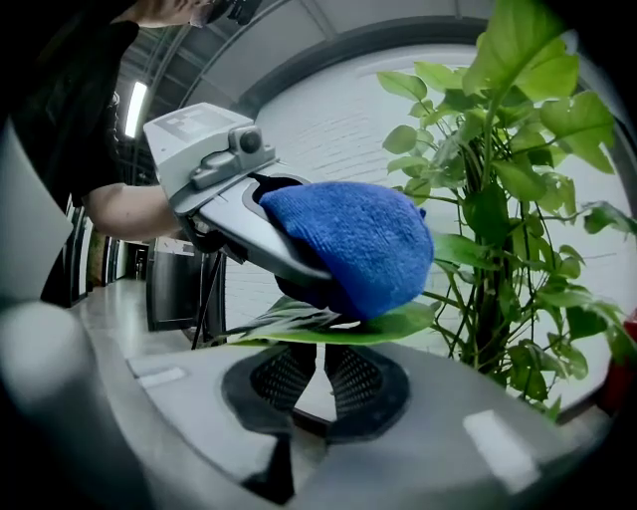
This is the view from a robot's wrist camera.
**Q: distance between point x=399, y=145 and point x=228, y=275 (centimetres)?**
Roughly 145.9cm

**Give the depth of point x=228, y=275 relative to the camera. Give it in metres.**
Roughly 1.215m

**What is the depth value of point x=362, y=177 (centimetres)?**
Roughly 72.0cm

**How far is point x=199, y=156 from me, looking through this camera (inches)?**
Roughly 3.9in

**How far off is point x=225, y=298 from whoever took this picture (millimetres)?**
Roughly 1212mm

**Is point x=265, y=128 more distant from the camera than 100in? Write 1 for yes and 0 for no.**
0

